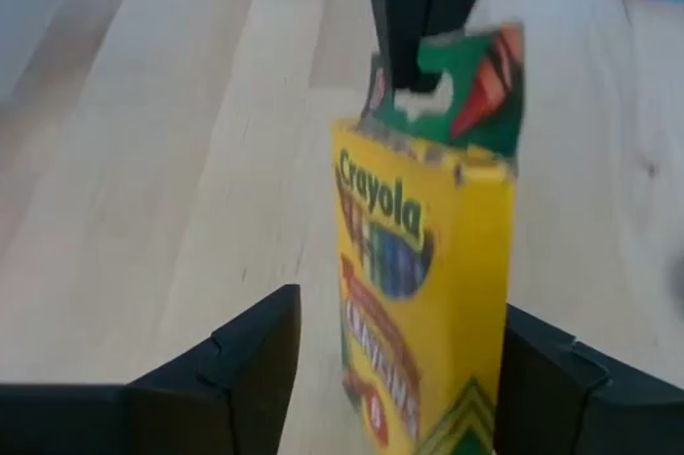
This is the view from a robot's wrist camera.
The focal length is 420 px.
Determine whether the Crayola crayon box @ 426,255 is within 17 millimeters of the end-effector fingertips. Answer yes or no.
No
